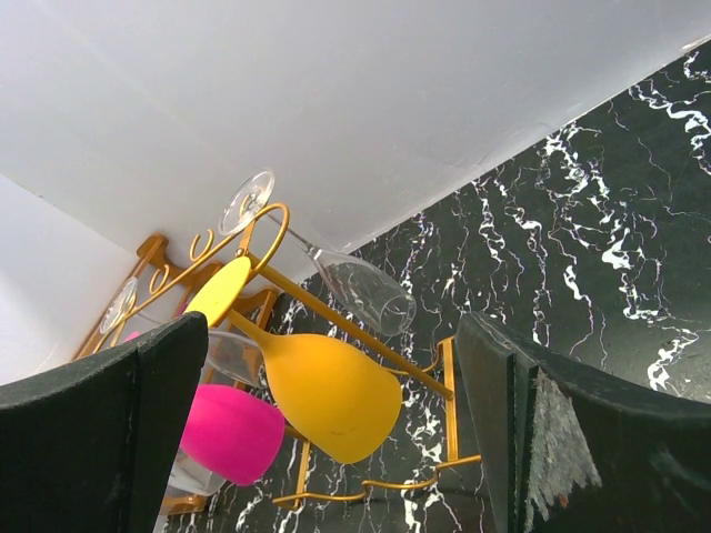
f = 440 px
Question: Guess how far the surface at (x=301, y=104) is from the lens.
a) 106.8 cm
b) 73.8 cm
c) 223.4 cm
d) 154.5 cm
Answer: b

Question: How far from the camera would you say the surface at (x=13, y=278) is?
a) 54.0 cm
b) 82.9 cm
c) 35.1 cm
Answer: b

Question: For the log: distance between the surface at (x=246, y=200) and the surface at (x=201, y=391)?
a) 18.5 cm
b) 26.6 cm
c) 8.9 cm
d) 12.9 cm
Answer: a

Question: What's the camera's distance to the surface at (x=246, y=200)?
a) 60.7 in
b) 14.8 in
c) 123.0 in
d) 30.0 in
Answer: b

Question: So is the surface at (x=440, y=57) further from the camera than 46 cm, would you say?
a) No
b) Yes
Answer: b

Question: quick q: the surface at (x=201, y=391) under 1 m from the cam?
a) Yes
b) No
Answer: a

